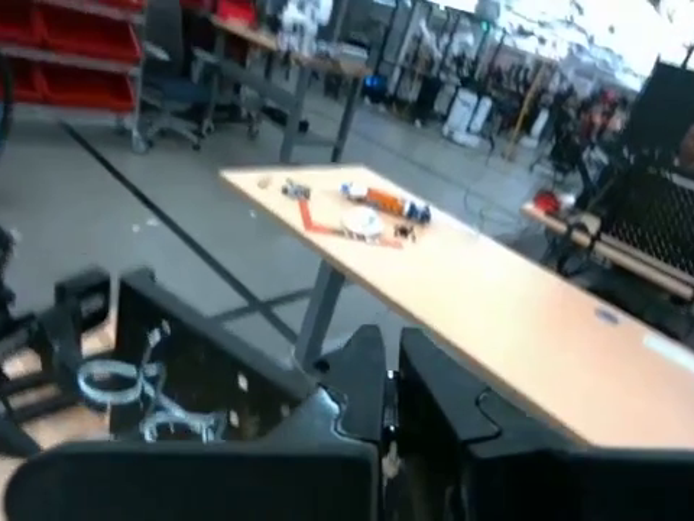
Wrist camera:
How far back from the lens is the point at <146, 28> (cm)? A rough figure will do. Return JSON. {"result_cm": 319}
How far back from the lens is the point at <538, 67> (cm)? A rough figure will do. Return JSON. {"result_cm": 479}
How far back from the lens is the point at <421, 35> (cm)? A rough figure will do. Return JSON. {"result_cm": 512}
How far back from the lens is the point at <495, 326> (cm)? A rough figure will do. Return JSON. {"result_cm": 113}
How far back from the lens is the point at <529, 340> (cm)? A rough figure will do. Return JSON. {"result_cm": 111}
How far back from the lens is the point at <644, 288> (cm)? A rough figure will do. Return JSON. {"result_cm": 202}
